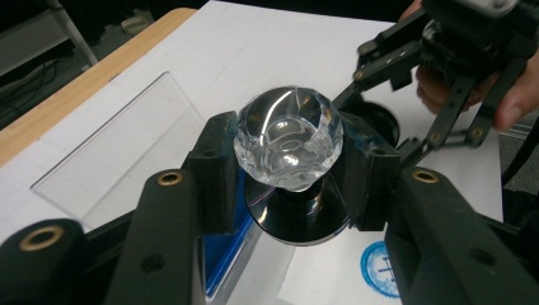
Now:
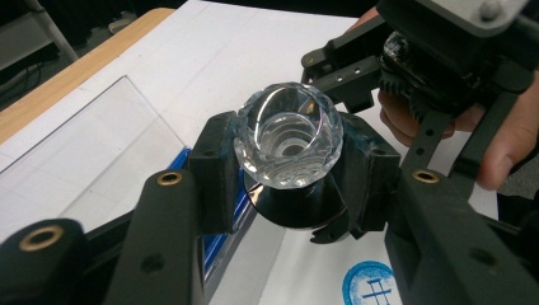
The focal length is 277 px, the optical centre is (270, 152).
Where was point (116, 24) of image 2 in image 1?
[129, 22]
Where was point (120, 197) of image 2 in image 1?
hidden
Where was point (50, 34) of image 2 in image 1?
[67, 31]
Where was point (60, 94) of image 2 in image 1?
[92, 88]
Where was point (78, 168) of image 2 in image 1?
[127, 153]
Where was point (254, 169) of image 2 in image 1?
moved
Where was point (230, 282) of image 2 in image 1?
[260, 256]
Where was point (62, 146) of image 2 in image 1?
[117, 133]
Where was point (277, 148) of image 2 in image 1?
moved
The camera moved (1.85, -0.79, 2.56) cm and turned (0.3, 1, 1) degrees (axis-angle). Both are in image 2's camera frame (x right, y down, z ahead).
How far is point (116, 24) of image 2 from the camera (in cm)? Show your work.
Same point in image 1: (129, 22)
Lens distortion: small
Corrected for the turn = (129, 22) rotated by (-0.3, -1, -1) degrees = (121, 25)
Disparity in x = 121 - 116 = 5 px, too small to triangulate
Estimated depth ~ 191.4 cm
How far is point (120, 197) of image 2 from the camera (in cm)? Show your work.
Same point in image 1: hidden, so can't triangulate
Estimated depth ~ 25.8 cm
